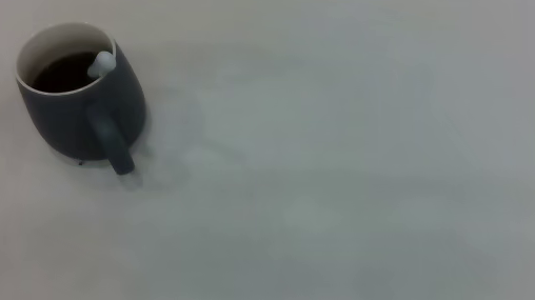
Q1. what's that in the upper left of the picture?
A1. it's a dark grey mug with some dark liquid inside.

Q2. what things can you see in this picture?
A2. there's a dark grey mug with dark liquid and a small white thing in it, sitting on a pale surface.

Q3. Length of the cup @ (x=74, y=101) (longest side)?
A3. 13.5 centimeters.

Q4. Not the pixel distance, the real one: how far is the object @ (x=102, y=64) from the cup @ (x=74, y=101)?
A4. 3.7 centimeters.

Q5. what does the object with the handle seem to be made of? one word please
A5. ceramic

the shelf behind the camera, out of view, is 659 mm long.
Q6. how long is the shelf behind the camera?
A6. 659 mm

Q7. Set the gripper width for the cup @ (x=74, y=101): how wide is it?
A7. 9.2 centimeters.

